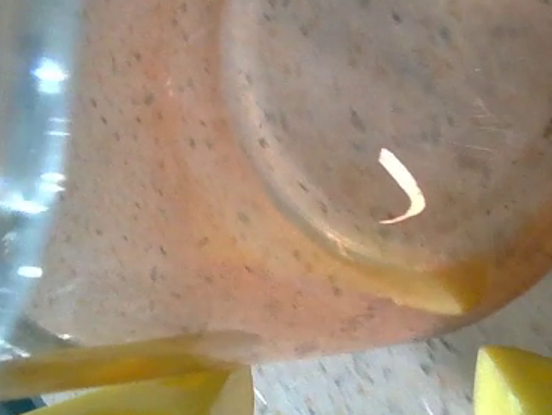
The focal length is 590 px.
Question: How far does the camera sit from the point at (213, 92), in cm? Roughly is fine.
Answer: 14cm.

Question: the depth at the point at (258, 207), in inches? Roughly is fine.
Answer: 5in.

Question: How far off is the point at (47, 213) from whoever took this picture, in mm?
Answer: 193mm.

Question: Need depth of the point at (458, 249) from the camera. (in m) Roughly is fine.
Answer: 0.11m.

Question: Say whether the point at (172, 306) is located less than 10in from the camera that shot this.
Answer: Yep.

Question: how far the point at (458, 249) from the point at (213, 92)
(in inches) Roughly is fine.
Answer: 3in.

